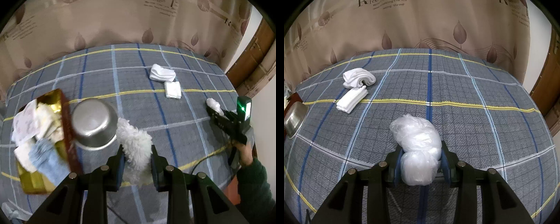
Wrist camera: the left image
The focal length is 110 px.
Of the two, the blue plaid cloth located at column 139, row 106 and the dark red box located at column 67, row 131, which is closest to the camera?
the dark red box
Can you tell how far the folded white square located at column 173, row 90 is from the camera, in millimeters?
303 millimeters
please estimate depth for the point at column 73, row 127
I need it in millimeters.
186 millimeters
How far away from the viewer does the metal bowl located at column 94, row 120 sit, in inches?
7.8 inches
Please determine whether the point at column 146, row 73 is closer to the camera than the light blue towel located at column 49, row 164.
no
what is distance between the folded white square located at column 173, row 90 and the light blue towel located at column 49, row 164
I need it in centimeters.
36.5 centimeters
